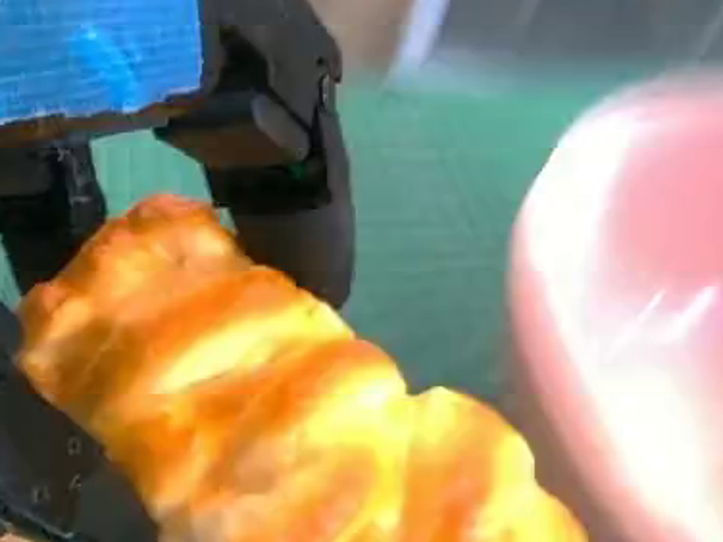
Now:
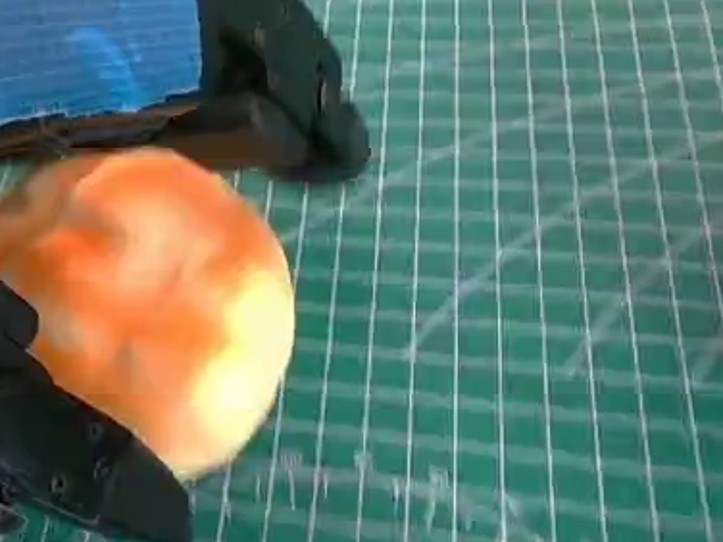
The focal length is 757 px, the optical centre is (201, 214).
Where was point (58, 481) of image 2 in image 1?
on the gripper
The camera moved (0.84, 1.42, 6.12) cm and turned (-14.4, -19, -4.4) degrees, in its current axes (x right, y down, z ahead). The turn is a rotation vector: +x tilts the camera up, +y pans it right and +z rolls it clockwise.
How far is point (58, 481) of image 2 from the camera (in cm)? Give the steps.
Match in image 1: it moves with the camera, so can't triangulate
Depth ≈ 9.5 cm
